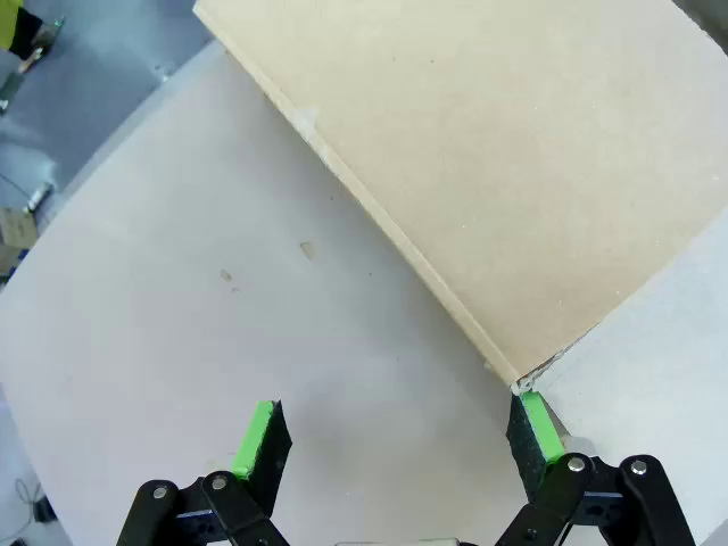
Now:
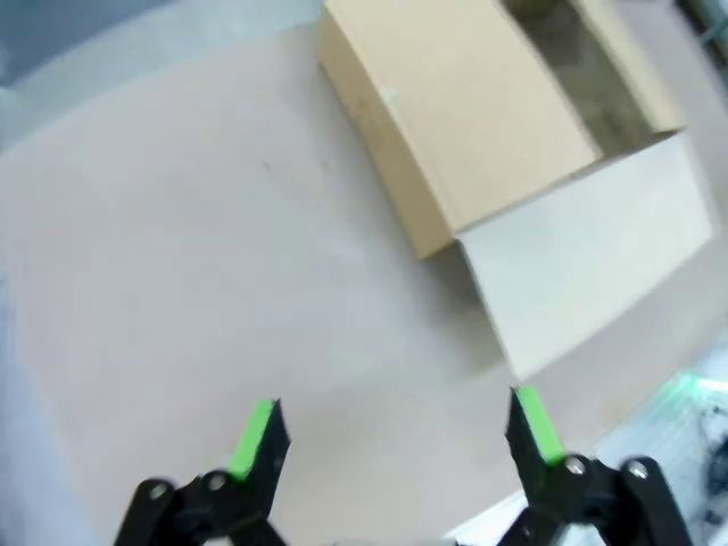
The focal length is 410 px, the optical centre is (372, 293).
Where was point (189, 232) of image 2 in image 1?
[158, 387]
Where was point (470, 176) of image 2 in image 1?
[527, 244]
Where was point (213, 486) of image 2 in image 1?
on the gripper
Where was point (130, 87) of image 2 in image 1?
[67, 206]
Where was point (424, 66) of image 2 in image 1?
[368, 31]
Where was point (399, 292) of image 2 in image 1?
[465, 426]
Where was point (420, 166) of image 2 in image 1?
[407, 255]
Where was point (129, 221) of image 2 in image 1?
[98, 379]
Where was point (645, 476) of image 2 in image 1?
on the gripper
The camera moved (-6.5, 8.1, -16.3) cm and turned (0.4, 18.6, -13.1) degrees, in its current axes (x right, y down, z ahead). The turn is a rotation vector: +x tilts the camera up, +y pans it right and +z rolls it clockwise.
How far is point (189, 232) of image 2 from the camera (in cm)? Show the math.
Same point in image 1: (158, 387)
Lens distortion: too large to triangulate
Depth by eye ≈ 36.0 cm
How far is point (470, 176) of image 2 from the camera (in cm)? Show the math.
Same point in image 1: (527, 244)
Lens distortion: too large to triangulate
Depth by eye ≈ 29.9 cm
